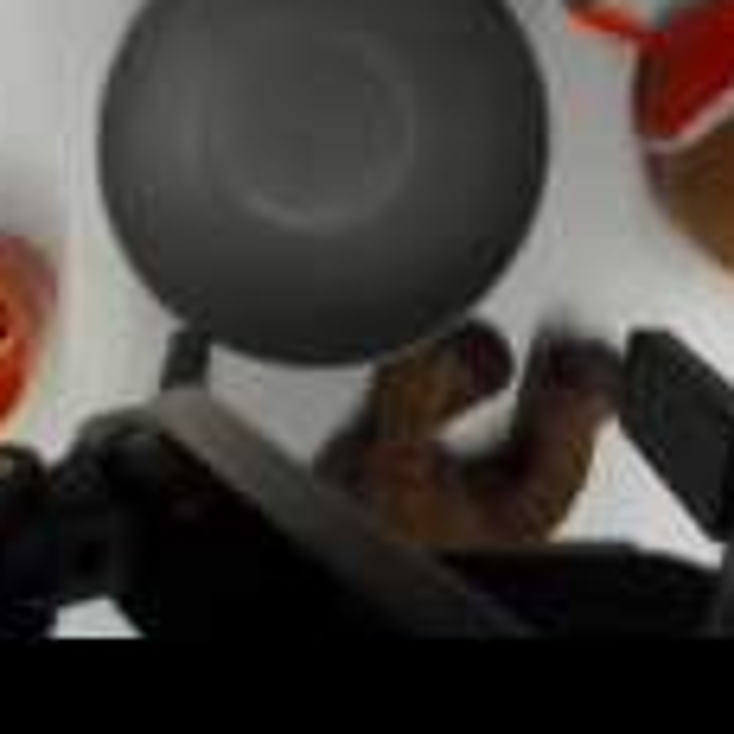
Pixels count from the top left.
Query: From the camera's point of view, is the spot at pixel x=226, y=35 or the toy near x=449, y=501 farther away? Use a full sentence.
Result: Checking the toy near x=449, y=501 against the spot at pixel x=226, y=35, the farther from the camera turns out to be the toy near x=449, y=501.
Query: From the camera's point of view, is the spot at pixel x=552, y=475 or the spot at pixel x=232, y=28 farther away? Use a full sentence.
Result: Checking the spot at pixel x=232, y=28 against the spot at pixel x=552, y=475, the farther from the camera turns out to be the spot at pixel x=552, y=475.
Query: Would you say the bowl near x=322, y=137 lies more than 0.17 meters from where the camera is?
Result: yes
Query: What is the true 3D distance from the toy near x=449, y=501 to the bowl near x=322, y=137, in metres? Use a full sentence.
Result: Measured point to point, the toy near x=449, y=501 and the bowl near x=322, y=137 are 0.179 meters apart.
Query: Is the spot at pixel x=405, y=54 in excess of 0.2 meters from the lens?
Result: yes
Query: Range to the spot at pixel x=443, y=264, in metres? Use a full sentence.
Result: The camera is separated from the spot at pixel x=443, y=264 by 0.337 meters.
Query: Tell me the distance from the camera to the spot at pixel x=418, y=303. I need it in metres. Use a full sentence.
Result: The photo places the spot at pixel x=418, y=303 at a depth of 0.336 meters.
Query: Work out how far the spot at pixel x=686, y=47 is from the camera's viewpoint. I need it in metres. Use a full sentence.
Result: The camera sees the spot at pixel x=686, y=47 at a depth of 0.319 meters.
